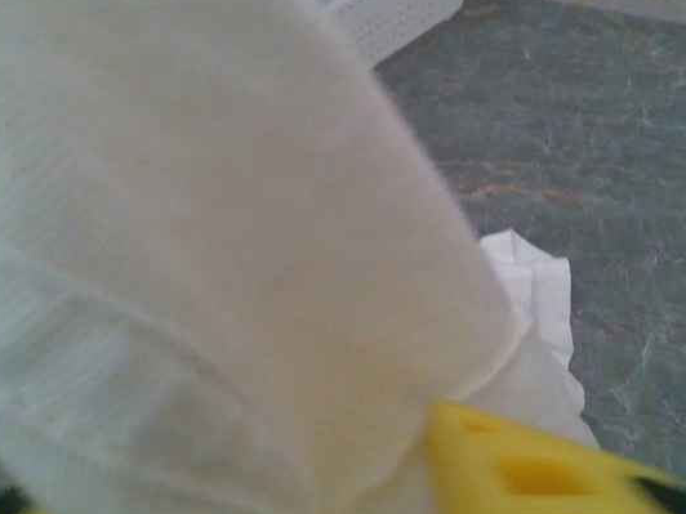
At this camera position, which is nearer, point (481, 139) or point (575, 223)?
point (575, 223)

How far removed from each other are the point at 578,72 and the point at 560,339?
0.276m

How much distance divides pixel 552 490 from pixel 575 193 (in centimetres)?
34.1

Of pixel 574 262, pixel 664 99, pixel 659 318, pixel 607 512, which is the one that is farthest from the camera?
pixel 664 99

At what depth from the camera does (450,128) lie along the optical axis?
0.445 metres

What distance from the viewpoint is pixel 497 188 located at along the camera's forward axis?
0.389m

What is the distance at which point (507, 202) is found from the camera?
37.7cm

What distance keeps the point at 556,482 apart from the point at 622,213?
330mm

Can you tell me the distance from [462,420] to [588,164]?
356mm

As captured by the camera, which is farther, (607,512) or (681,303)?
(681,303)

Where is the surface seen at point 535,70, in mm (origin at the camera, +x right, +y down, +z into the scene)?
(182, -177, 467)

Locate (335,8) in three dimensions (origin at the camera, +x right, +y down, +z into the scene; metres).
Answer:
(-0.006, -0.213, 0.421)

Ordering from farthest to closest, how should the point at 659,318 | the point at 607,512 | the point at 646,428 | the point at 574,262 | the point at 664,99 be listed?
the point at 664,99 → the point at 574,262 → the point at 659,318 → the point at 646,428 → the point at 607,512

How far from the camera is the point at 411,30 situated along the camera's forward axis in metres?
0.526

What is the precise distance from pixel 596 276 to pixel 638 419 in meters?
0.092

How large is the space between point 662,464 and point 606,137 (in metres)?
0.248

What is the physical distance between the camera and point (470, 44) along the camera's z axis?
1.704 feet

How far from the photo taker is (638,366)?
0.929ft

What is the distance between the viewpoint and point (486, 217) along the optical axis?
374 millimetres

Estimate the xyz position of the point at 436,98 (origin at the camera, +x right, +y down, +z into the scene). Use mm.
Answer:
(90, -152, 477)

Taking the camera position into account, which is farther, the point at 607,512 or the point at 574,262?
the point at 574,262

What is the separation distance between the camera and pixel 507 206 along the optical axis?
0.376m

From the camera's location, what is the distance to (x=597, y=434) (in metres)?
0.267
